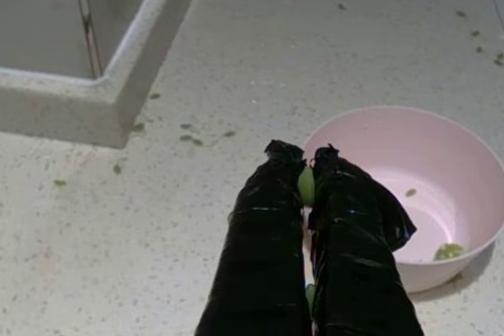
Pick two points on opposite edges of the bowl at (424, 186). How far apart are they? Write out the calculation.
Real size ~ 11.4 cm
Edge pixels: (365, 107), (476, 256)
Size in the image = sqrt((476 - 365)**2 + (256 - 107)**2) = 186 px
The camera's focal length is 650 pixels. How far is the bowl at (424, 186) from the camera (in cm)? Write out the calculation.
Distance from the camera = focal length * real size / size in the image = 650 * 11.4 / 186 = 39.8 cm
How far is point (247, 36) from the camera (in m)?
0.539
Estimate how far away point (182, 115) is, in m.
0.469
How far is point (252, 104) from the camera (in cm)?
48.0
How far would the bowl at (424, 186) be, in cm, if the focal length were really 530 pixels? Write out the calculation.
Distance from the camera = focal length * real size / size in the image = 530 * 11.4 / 186 = 32.5 cm
